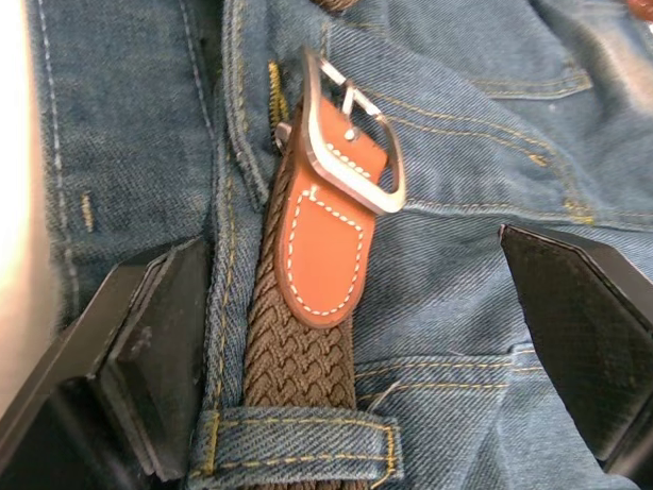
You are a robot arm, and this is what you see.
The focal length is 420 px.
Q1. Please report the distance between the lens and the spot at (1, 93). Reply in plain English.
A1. 3.8 inches or so.

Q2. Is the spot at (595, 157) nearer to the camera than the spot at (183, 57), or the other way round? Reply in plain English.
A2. It's the spot at (183, 57).

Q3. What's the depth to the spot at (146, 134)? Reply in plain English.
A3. Approximately 3.9 inches.

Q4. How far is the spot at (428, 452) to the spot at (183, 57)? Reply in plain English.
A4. They're about 4.6 inches apart.

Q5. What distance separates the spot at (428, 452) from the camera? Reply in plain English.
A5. Close to 3.9 inches.

